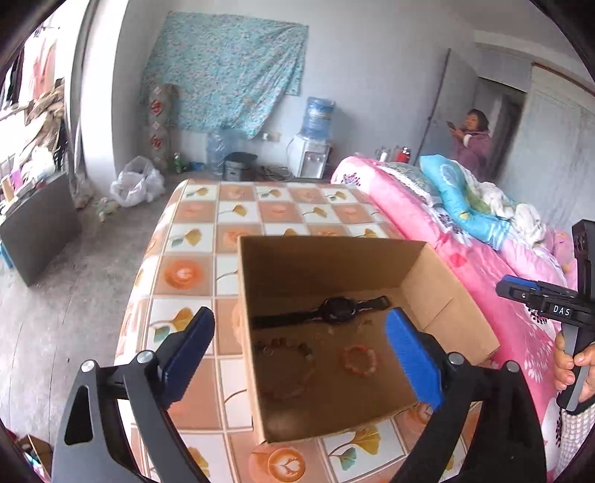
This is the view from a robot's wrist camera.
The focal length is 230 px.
- pixel <454, 106> depth (from camera): 70.4 in.
- pixel of the table: <193, 275>
- black watch (x, y): <337, 310>
- person pixel: <474, 141>
- foreground pick, the pink bed near <483, 268> vs pixel <441, 104>: The pink bed near <483, 268>.
